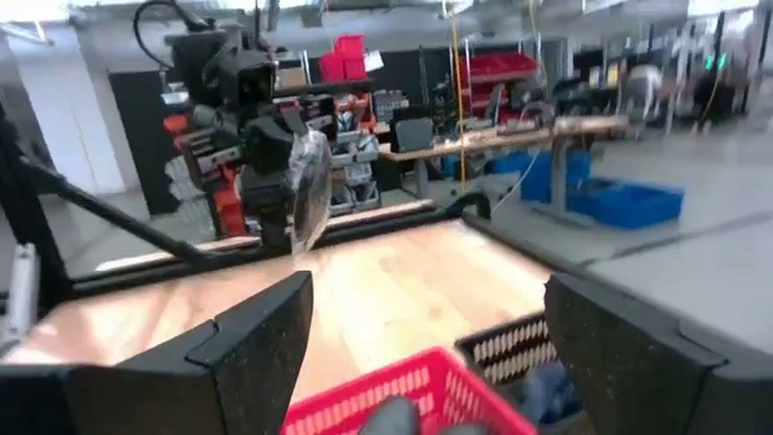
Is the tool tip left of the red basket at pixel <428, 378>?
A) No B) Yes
B
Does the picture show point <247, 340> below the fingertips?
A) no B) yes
B
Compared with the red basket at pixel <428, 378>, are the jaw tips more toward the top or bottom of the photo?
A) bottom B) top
B
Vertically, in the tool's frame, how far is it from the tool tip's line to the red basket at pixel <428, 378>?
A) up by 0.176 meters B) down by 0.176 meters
B
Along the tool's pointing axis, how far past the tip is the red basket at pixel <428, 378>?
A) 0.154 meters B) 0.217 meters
A
